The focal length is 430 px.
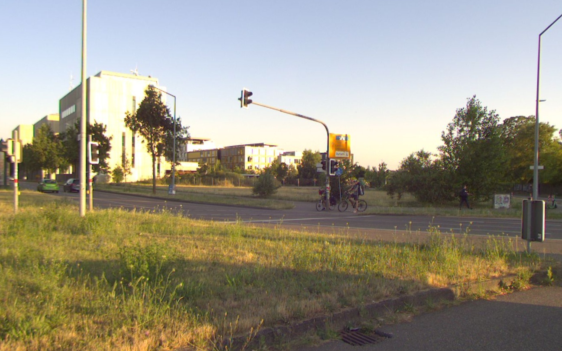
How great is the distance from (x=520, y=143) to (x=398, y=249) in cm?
8235

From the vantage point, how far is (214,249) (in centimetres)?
830

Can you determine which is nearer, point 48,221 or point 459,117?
point 48,221

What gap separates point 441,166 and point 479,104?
207 inches

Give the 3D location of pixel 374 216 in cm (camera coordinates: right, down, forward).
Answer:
(460, 195, 2111)

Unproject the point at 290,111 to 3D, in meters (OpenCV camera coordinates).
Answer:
(0.52, -3.46, 24.22)

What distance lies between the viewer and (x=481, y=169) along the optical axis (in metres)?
30.3

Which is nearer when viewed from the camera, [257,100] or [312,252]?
[312,252]

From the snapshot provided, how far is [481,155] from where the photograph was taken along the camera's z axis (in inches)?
1229

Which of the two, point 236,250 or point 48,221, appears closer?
point 236,250

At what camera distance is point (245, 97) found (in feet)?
70.7

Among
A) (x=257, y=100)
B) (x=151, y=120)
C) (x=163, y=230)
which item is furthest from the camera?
(x=151, y=120)

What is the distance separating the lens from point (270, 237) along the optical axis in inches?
382

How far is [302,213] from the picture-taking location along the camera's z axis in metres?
23.5

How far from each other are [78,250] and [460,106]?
30463 mm

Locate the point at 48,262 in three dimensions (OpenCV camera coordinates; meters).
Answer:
(-3.55, 1.29, 6.48)

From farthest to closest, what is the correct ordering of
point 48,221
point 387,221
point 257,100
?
point 257,100 → point 387,221 → point 48,221

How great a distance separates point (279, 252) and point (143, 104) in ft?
121

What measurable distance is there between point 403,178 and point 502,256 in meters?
25.0

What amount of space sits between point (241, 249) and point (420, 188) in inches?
1050

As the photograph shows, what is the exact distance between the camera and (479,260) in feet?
24.4

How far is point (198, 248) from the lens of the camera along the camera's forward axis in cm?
828

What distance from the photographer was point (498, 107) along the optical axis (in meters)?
30.6
